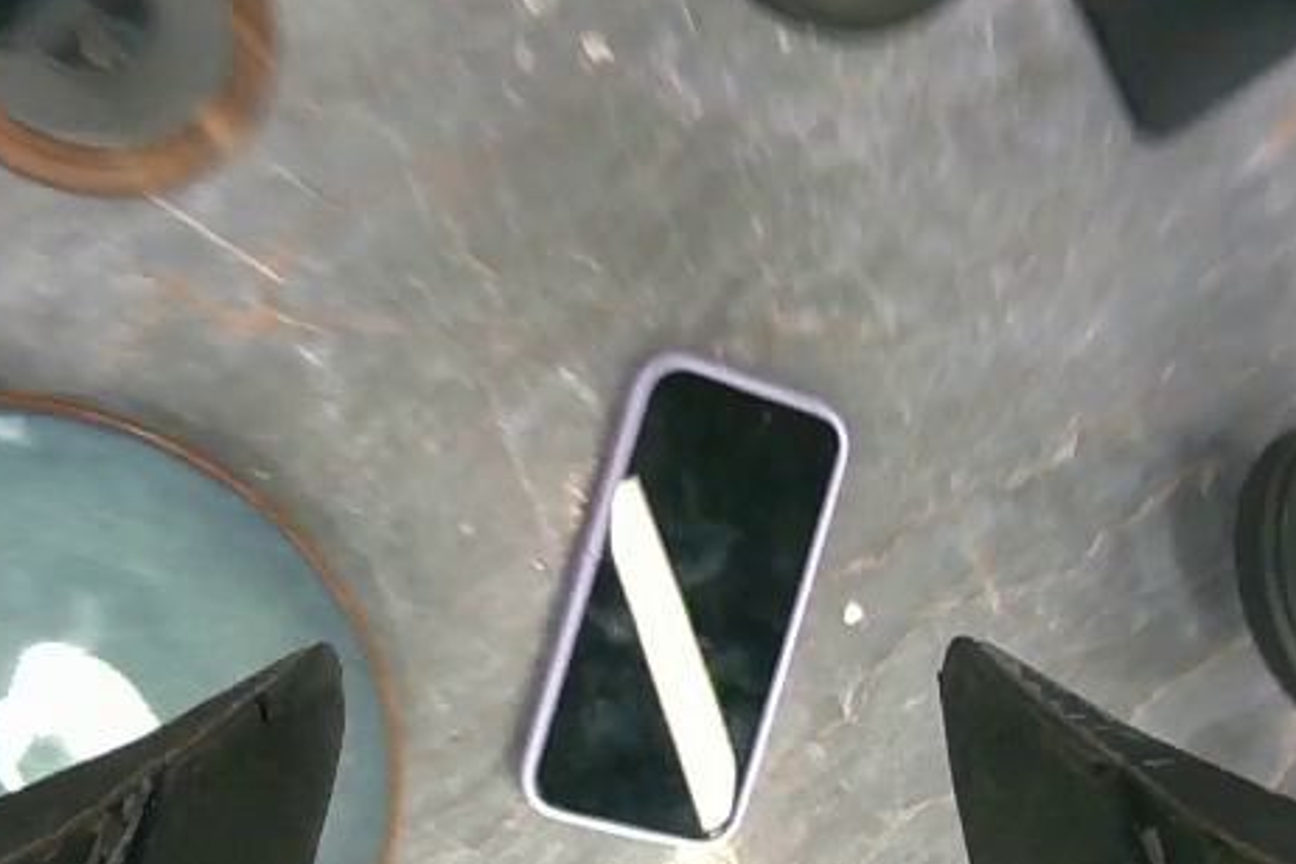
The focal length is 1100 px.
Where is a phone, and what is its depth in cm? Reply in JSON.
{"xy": [713, 497], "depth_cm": 35.4}
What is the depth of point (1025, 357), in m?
0.397
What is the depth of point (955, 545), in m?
0.393
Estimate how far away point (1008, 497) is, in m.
0.398
